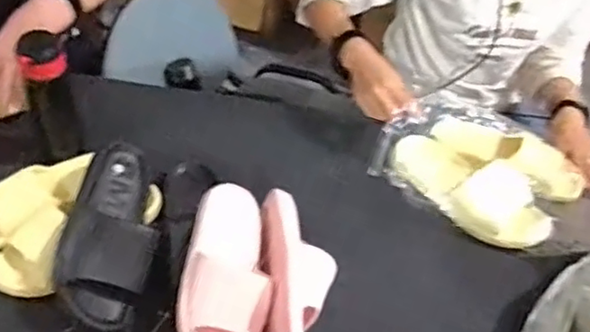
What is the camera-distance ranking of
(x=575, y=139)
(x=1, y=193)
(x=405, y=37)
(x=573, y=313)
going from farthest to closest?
1. (x=405, y=37)
2. (x=575, y=139)
3. (x=1, y=193)
4. (x=573, y=313)

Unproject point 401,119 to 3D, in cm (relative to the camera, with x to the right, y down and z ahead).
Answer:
(16.2, -7.1, 96.6)

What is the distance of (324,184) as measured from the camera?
3.582ft

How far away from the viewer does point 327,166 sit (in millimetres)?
1105

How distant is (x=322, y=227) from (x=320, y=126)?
0.590 feet

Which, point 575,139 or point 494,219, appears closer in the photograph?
point 494,219

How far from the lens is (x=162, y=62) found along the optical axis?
1334mm

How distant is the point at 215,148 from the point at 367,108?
0.28 meters

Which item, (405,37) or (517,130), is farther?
(405,37)

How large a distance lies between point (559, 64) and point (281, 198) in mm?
698

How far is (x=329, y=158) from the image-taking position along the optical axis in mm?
1108

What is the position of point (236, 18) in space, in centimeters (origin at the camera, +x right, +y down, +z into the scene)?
(-21.7, -54.6, 236.5)

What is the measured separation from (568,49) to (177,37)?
795 mm

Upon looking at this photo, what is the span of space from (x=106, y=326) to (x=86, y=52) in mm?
737

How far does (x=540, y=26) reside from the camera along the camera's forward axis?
1170 mm

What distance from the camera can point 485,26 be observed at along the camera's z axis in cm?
114.3

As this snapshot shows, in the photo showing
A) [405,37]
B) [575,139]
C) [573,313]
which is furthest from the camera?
[405,37]

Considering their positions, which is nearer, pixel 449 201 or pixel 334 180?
pixel 449 201

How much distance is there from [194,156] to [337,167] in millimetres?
248

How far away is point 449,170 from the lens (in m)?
1.02

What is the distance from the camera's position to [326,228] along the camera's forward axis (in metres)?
1.08

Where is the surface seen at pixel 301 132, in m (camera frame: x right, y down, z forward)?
(0.011, -0.059, 1.125)

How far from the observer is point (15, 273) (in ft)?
2.71
